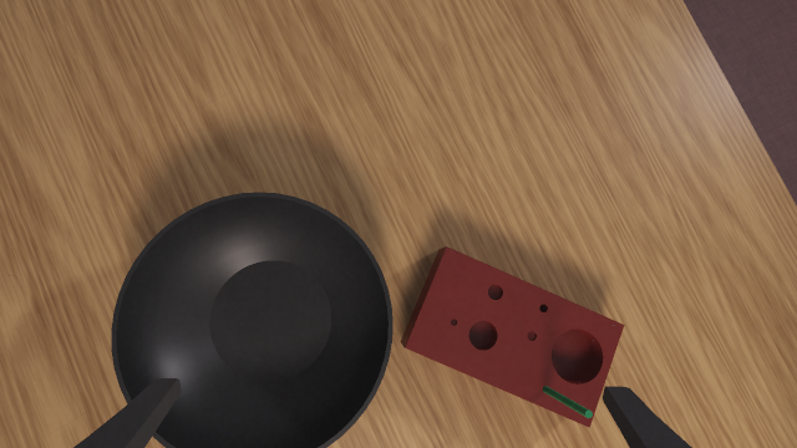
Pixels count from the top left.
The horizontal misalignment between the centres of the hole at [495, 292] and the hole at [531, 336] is 41 millimetres.
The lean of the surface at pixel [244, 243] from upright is 53°.
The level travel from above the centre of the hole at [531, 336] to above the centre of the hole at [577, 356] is 37 millimetres.
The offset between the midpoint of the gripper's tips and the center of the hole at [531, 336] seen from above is 120 millimetres.
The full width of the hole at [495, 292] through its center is 11 millimetres.
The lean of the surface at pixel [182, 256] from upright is 39°.
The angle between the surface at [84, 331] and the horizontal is 0°.
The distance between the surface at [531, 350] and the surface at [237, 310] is 221 millimetres.
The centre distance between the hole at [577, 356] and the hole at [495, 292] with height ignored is 77 millimetres.
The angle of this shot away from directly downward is 9°.
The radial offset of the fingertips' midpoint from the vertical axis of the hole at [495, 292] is 94 millimetres.
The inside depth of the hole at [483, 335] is 12 millimetres.
